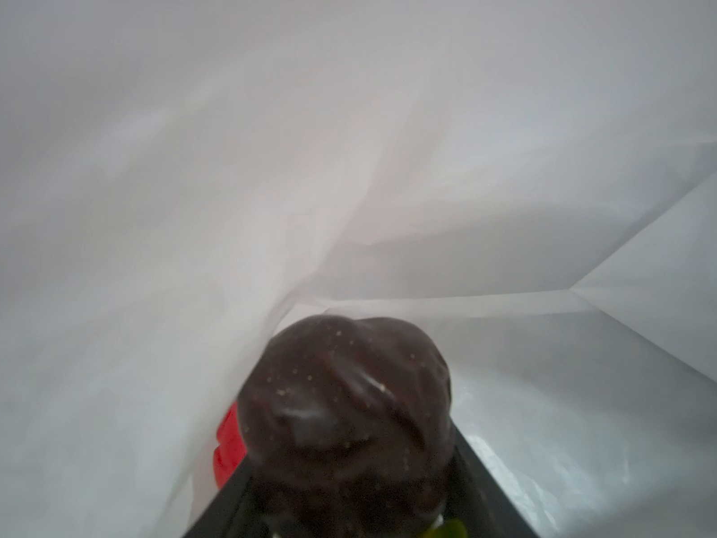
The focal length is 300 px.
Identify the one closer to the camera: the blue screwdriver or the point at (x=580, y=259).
no blue screwdriver in view
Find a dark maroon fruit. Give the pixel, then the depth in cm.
(x=346, y=410), 6.3 centimeters
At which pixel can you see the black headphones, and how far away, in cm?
not visible
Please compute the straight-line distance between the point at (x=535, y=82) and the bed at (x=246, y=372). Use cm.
bed not found
